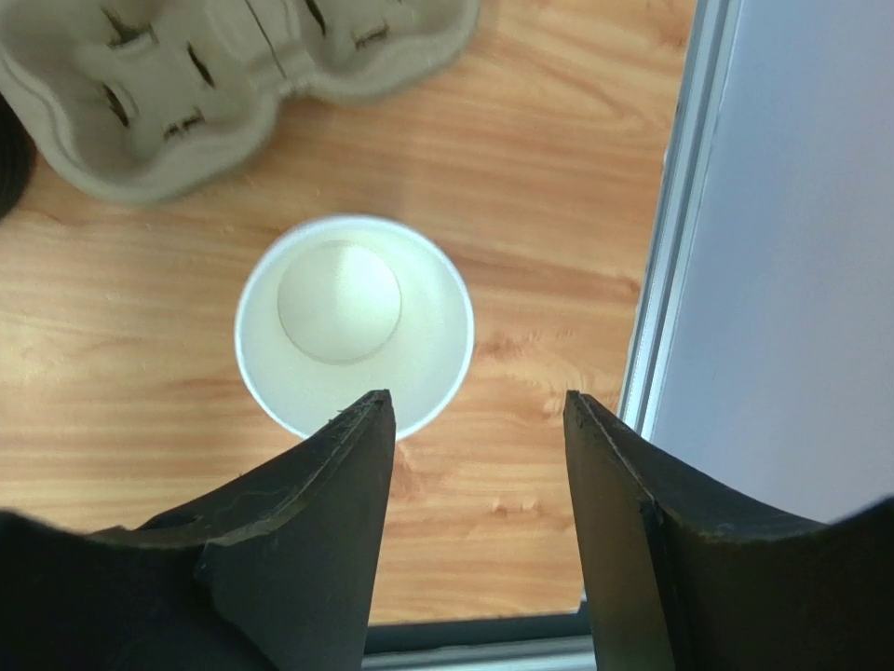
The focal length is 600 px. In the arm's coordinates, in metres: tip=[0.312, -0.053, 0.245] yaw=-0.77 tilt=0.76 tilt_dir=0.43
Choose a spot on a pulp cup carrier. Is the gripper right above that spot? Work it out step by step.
Pulp cup carrier: at (214, 76)
Going straight down, the gripper lands at: (358, 294)
Offset right in the picture: about -0.070 m
Offset up in the picture: about 0.116 m
Picture right, in the arm's axes = (cos(yaw), sin(yaw)) = (cos(-0.77), sin(-0.77)) = (0.718, -0.696)
Picture up, in the arm's axes = (-sin(yaw), cos(yaw)) = (0.696, 0.718)
Move = offset right * picture right + offset up * picture up = -0.070 * (0.718, -0.696) + 0.116 * (0.696, 0.718) = (0.030, 0.132) m
Goal = tip + move = (0.312, -0.053) + (0.030, 0.132) = (0.342, 0.079) m
Length of the move = sqrt(0.030^2 + 0.132^2) = 0.135 m
Lined up (within 0.02 m)? 0.135 >= 0.02, so no
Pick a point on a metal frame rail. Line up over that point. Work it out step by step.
Metal frame rail: at (675, 239)
Going straight down, the gripper lands at: (358, 294)
Offset right in the picture: about 0.244 m
Offset up in the picture: about 0.029 m
Picture right, in the arm's axes = (cos(yaw), sin(yaw)) = (cos(-0.77), sin(-0.77)) = (0.718, -0.696)
Picture up, in the arm's axes = (-sin(yaw), cos(yaw)) = (0.696, 0.718)
Move = offset right * picture right + offset up * picture up = 0.244 * (0.718, -0.696) + 0.029 * (0.696, 0.718) = (0.195, -0.149) m
Goal = tip + move = (0.312, -0.053) + (0.195, -0.149) = (0.507, -0.202) m
Length of the move = sqrt(0.195^2 + (-0.149)^2) = 0.245 m
Lined up already (within 0.02 m)? 0.245 >= 0.02, so no
